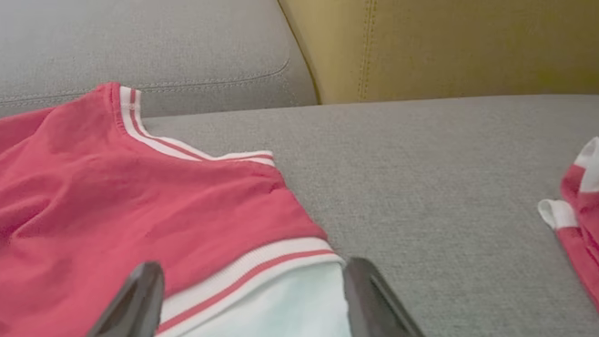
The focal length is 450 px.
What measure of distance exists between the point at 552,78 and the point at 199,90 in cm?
36.2

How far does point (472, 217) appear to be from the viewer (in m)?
0.22

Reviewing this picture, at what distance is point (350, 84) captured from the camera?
0.51m

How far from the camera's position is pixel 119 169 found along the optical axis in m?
0.22

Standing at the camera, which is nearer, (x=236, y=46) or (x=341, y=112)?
(x=341, y=112)

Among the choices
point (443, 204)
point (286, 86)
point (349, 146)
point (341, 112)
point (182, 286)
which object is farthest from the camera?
point (286, 86)

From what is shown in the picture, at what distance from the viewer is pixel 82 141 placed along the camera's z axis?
0.28m

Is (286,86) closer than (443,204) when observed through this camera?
No

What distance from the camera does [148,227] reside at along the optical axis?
195 millimetres

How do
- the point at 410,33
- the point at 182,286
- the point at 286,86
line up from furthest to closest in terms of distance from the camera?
the point at 286,86
the point at 410,33
the point at 182,286

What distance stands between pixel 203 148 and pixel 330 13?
11.69 inches

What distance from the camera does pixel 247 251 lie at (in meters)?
0.18

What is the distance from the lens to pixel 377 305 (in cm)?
8.8

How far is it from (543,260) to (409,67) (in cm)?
30.5

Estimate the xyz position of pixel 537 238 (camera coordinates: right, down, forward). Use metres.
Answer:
(0.107, 0.032, 0.212)

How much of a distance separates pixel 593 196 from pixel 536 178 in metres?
0.05

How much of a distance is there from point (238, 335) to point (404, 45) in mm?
373

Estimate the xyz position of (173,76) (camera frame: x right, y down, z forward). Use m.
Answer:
(-0.141, -0.103, 0.511)

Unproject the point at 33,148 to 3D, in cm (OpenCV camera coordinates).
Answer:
(-15.7, -1.3, 25.3)

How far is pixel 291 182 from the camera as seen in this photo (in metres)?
0.25

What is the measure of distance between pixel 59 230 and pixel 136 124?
128mm

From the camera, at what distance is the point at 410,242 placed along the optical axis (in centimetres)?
20.5

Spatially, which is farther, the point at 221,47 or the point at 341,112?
the point at 221,47
